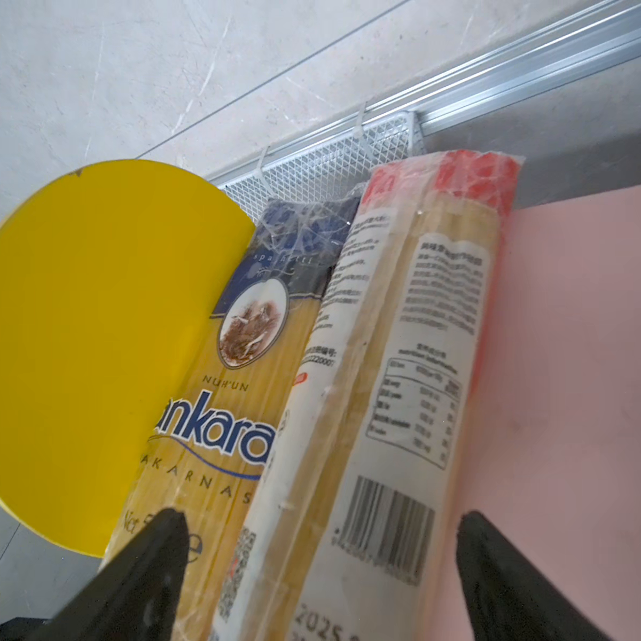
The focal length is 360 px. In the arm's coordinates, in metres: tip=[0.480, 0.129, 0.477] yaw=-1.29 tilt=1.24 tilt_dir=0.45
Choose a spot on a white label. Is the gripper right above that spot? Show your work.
White label: at (383, 537)
Spot straight below the gripper: (346, 541)
Offset right in the image ≈ 0.010 m
Offset up in the image ≈ 0.000 m
Image right, in the arm's axes = (cos(yaw), sin(yaw)) = (cos(-1.29), sin(-1.29)) = (0.277, -0.961)
Image up, in the arm's axes = (-sin(yaw), cos(yaw)) = (0.961, 0.277)
Move = offset right × image right + offset up × image up = 0.010 × (0.277, -0.961) + 0.000 × (0.961, 0.277) = (0.003, -0.010) m
New position = tip + move = (0.480, 0.129) + (0.003, -0.010) = (0.483, 0.119) m
Length of the move = √(0.003² + (-0.010)²) = 0.010 m
Lined up (within 0.02 m)? 0.010 < 0.02, so yes
